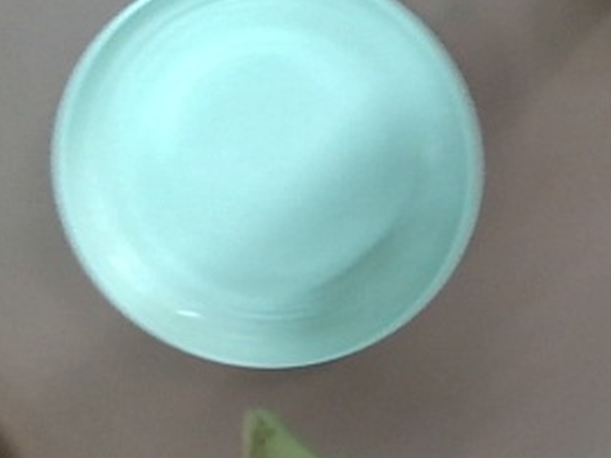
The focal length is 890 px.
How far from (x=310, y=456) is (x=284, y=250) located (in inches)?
12.78

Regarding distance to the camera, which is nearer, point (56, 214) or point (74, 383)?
point (56, 214)

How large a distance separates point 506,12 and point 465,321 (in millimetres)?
165

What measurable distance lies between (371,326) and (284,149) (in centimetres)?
10.2

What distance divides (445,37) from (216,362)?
8.28 inches

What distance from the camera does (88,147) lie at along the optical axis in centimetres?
42.8

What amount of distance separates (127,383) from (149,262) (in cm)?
8.0

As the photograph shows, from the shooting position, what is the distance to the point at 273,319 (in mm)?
466

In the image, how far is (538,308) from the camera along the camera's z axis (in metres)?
0.478

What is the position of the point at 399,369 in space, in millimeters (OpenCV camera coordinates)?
(53, 79, 490)

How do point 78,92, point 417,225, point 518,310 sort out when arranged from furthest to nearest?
point 518,310 > point 417,225 > point 78,92

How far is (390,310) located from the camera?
45.8cm

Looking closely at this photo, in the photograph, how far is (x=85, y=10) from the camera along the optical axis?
0.425m

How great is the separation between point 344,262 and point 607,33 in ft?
0.572

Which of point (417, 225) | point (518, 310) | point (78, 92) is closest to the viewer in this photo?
point (78, 92)

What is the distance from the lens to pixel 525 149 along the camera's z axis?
0.449 metres

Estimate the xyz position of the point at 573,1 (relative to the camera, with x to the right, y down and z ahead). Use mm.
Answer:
(130, -110, 424)

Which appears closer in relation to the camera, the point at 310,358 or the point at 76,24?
the point at 76,24

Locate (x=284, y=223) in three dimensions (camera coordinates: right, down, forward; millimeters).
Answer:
(-10, -3, 454)

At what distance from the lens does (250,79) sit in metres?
0.429

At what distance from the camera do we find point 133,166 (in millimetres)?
439

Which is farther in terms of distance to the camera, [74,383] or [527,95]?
[74,383]

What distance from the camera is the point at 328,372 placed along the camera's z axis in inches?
19.28
